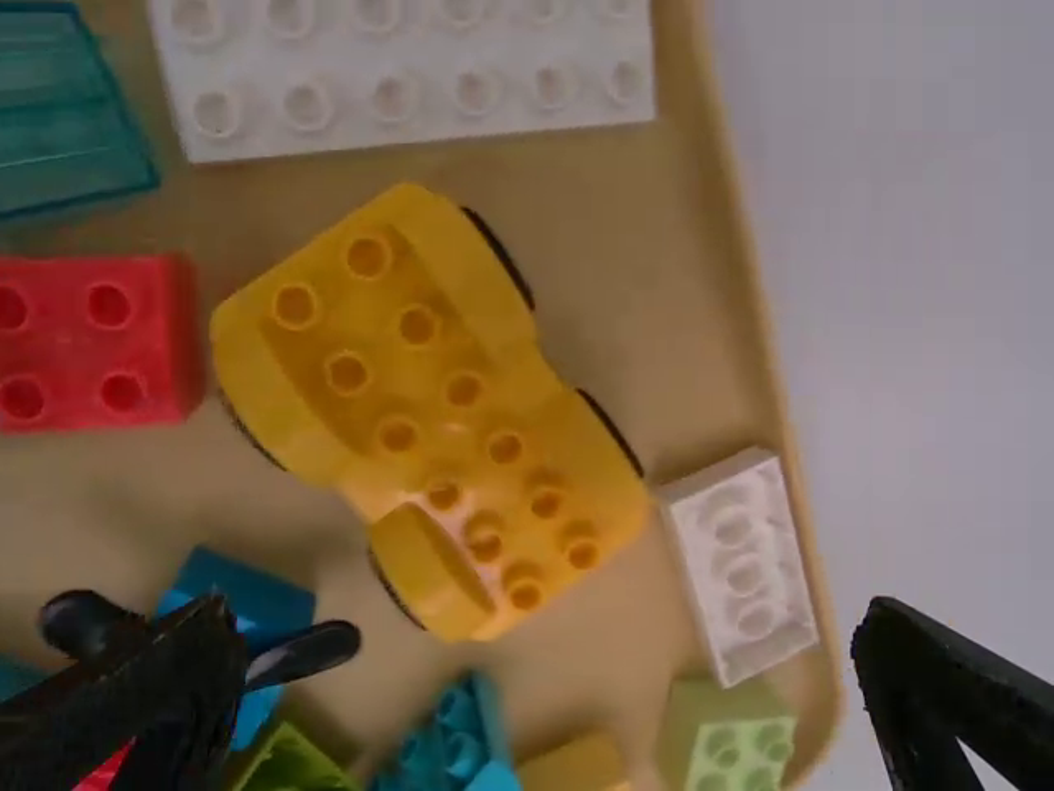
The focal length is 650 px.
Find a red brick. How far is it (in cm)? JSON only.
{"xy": [99, 345], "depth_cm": 11.8}
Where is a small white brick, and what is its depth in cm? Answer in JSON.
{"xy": [741, 566], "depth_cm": 17.8}
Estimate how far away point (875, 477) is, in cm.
19.9
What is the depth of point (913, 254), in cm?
18.2
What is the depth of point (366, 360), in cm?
12.8
